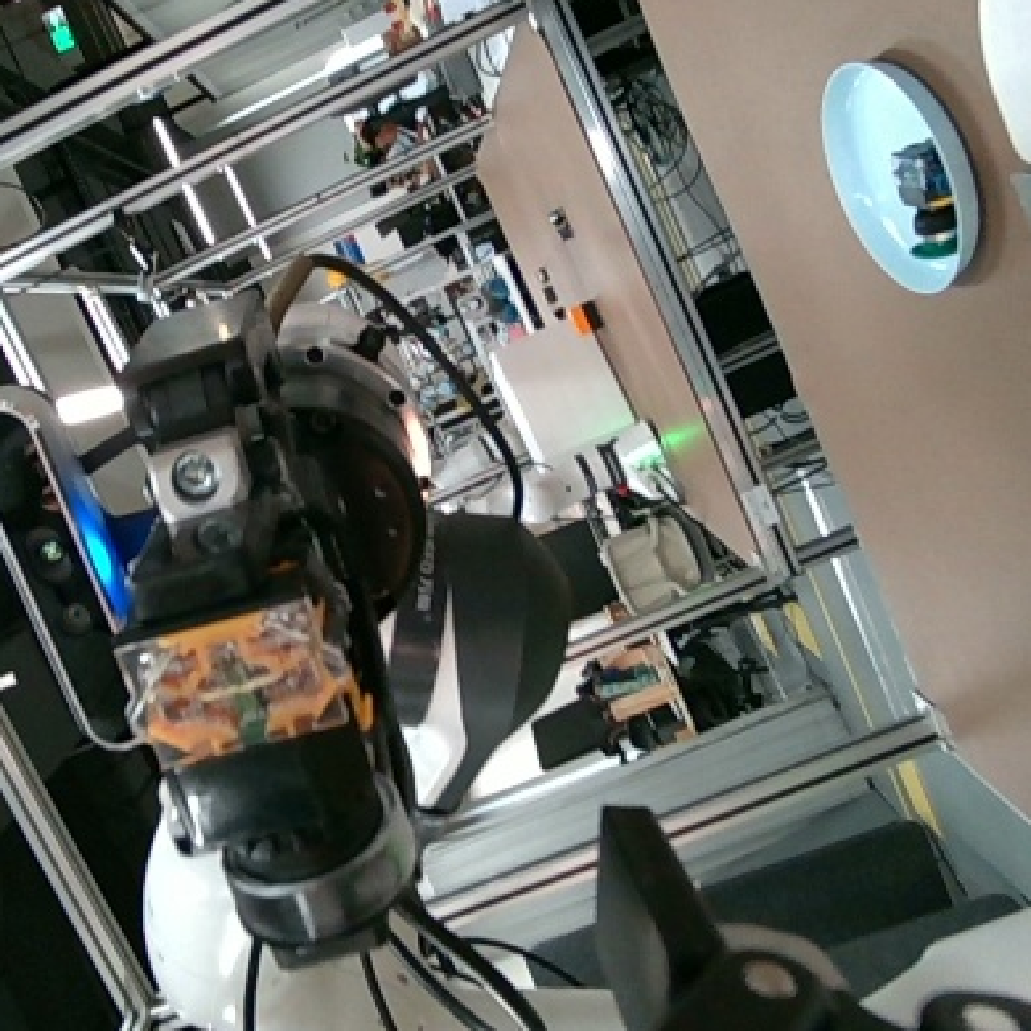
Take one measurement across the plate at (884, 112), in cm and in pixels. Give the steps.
Physical size ≈ 17.5 cm
Edges: (860, 65), (946, 287)
Apparent size = √((946 − 860)² + (287 − 65)²) = 238 px
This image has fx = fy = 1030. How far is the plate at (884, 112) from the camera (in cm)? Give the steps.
Distance = focal length × physical size ÷ apparent size = 1030 × 17.5 ÷ 238 = 75.7 cm
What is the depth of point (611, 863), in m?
0.134
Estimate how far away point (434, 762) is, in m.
0.466
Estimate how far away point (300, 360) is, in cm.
33.3
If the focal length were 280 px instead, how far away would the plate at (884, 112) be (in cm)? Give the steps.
Distance = focal length × physical size ÷ apparent size = 280 × 17.5 ÷ 238 = 20.6 cm
